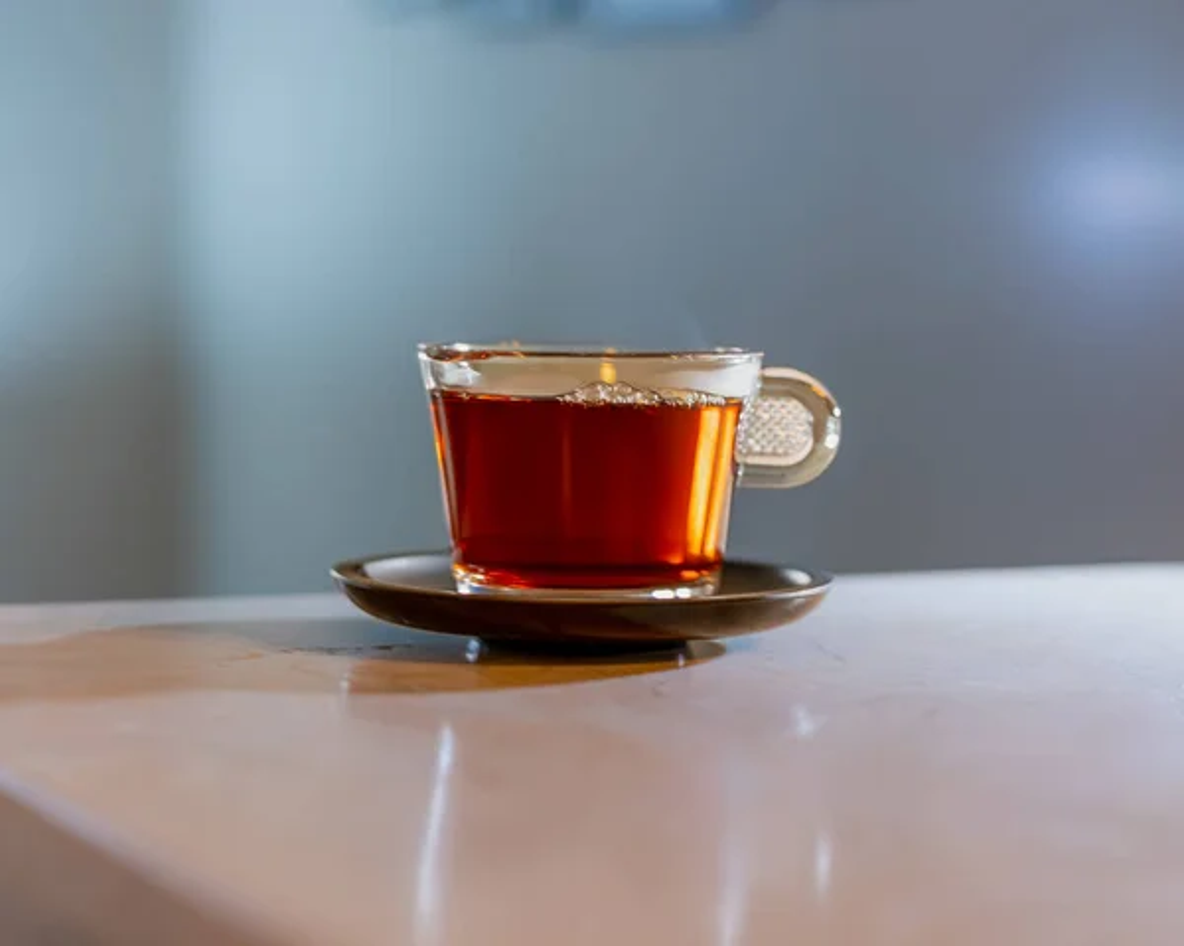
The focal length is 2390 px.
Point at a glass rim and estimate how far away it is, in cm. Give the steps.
Location: (579, 350)
Endpoints: (417, 346), (760, 354)
Span in pixels = √((760 − 417)² + (354 − 346)²) = 343 px
Real span ≈ 8.9 cm
Depth = focal length × real span ÷ span in pixels = 2390 × 8.9 ÷ 343 = 62.0 cm
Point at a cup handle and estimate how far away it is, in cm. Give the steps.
Location: (788, 431)
Endpoints: (764, 486), (810, 376)
Span in pixels = √((810 − 764)² + (486 − 376)²) = 119 px
Real span ≈ 3.3 cm
Depth = focal length × real span ÷ span in pixels = 2390 × 3.3 ÷ 119 = 66.3 cm
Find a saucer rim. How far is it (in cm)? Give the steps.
Location: (366, 581)
Endpoints: (330, 573), (827, 589)
Span in pixels = √((827 − 330)² + (589 − 573)²) = 497 px
Real span ≈ 13.1 cm
Depth = focal length × real span ÷ span in pixels = 2390 × 13.1 ÷ 497 = 63.0 cm
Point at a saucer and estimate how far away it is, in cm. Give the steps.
Location: (577, 617)
Endpoints: (348, 597), (817, 605)
Span in pixels = √((817 − 348)² + (605 − 597)²) = 469 px
Real span ≈ 11.5 cm
Depth = focal length × real span ÷ span in pixels = 2390 × 11.5 ÷ 469 = 58.6 cm
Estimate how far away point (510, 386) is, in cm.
60.9
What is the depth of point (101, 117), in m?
0.869
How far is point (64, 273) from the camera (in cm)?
86.9
